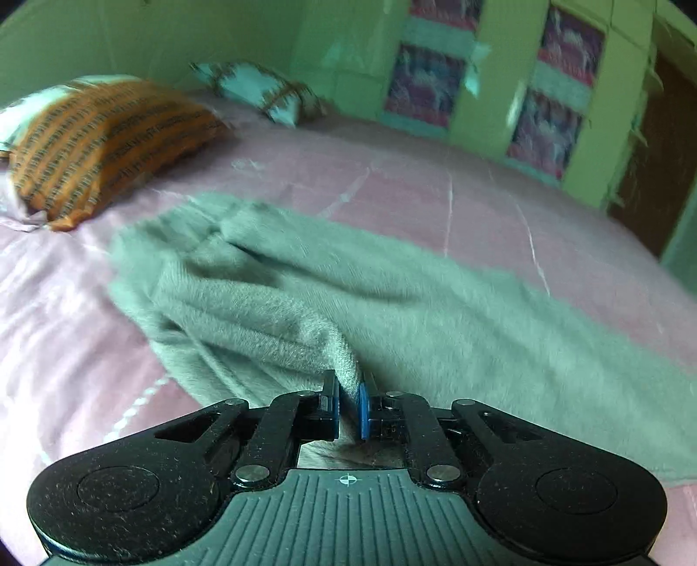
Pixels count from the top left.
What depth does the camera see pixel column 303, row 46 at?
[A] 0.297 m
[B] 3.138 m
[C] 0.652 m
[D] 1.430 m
D
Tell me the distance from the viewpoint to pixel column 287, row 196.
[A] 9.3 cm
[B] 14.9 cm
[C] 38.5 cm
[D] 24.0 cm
C
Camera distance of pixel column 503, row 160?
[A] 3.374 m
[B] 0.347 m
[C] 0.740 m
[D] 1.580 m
D
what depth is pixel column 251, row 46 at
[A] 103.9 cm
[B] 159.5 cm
A
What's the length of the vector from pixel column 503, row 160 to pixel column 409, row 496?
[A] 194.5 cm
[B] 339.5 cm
A
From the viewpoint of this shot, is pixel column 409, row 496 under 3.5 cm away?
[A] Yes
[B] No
B
